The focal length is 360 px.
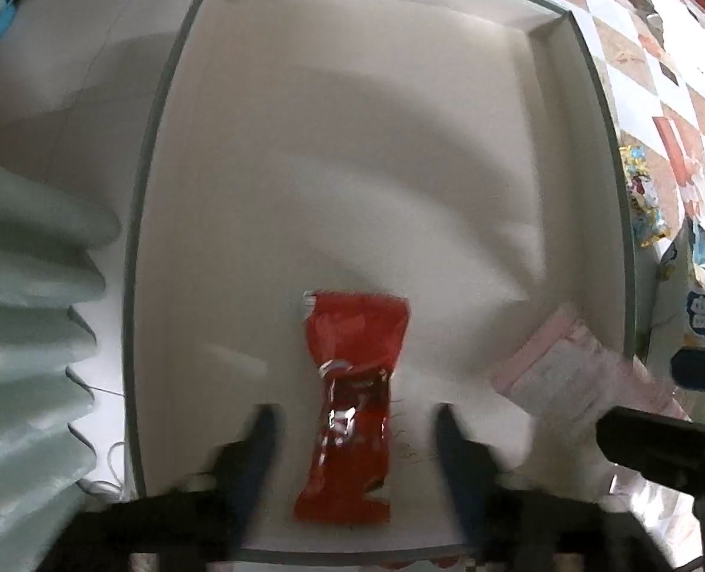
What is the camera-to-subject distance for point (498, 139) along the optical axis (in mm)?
157

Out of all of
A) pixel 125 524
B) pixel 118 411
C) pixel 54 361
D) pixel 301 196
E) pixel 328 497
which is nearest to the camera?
pixel 125 524

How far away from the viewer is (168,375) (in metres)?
0.130

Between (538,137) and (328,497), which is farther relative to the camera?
(538,137)

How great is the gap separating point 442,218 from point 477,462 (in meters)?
0.100

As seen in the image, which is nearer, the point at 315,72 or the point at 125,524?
the point at 125,524

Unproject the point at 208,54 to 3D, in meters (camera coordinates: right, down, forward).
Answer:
(-0.070, -0.117, 0.143)

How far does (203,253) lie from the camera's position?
138 mm

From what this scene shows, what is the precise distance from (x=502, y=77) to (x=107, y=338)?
82.3cm

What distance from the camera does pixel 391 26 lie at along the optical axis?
0.158 metres

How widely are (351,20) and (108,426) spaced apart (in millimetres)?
860

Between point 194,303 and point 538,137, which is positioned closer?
point 194,303

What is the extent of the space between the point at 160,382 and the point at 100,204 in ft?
2.610

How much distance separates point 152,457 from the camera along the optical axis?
112mm

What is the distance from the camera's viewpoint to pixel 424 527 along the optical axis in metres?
0.128

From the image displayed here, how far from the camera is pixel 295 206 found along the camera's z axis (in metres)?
0.145

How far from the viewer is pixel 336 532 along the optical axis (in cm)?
12.4

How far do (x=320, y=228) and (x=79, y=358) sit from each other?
780 millimetres

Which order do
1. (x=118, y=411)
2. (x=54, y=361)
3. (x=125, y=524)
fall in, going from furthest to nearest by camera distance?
(x=118, y=411)
(x=54, y=361)
(x=125, y=524)

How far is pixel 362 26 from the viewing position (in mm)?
157

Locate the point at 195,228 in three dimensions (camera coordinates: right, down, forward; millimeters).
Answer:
(-64, -24, 138)

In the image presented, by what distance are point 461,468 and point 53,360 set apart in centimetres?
79.8

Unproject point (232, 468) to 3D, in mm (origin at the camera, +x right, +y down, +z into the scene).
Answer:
(-31, 45, 79)
